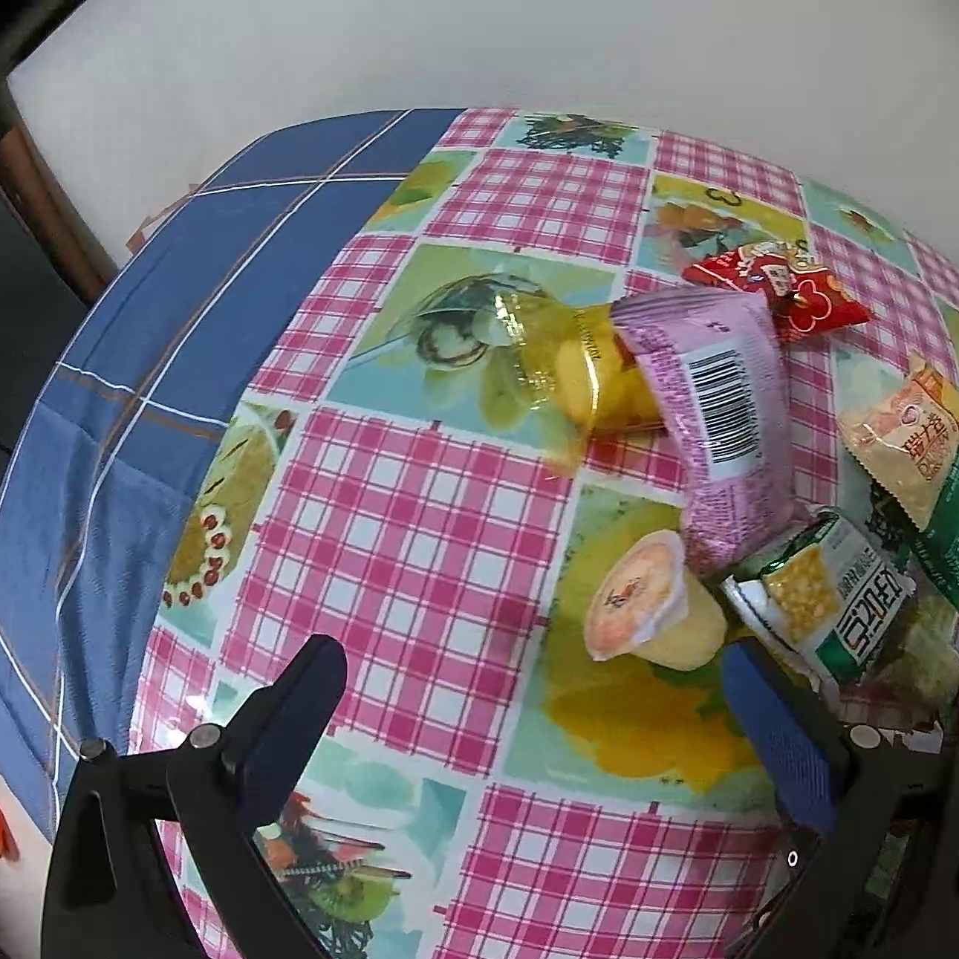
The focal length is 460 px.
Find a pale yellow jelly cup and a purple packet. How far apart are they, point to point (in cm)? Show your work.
Pale yellow jelly cup: at (651, 608), depth ≈ 12.7 cm
Purple packet: at (704, 347), depth ≈ 11.9 cm
Offset across the image ≈ 7.7 cm
Depth offset = 12.7 - 11.9 = 0.8 cm
Total distance = √(offset across the image² + depth offset²) = √(7.7² + 0.8²) = 7.7 cm
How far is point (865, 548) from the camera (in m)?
0.146
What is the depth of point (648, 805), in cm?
14.0
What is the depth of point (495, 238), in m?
0.232
